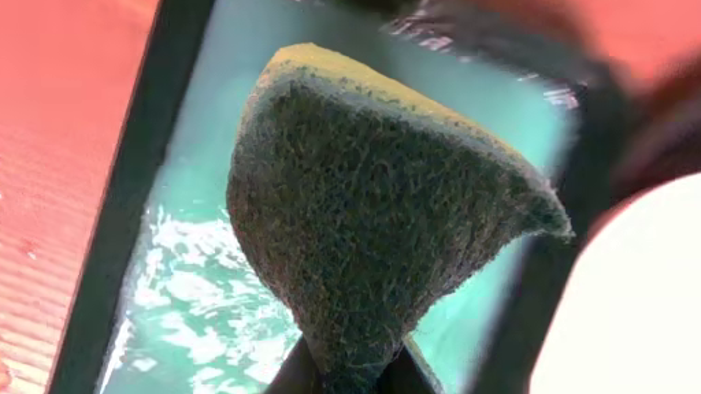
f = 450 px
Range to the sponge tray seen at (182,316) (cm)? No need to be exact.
Looks like 20 centimetres.
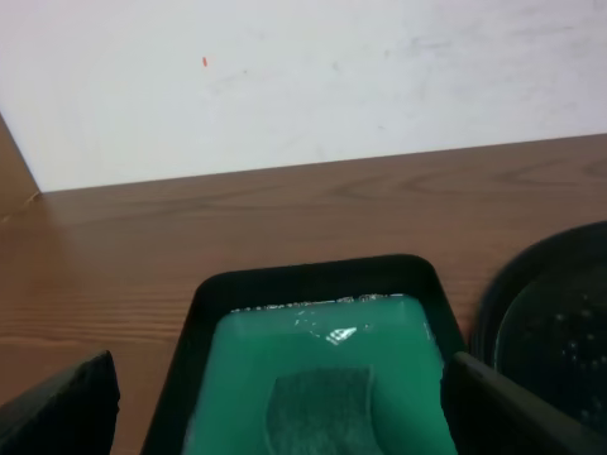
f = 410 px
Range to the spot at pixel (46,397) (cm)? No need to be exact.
Looks like 7 centimetres.
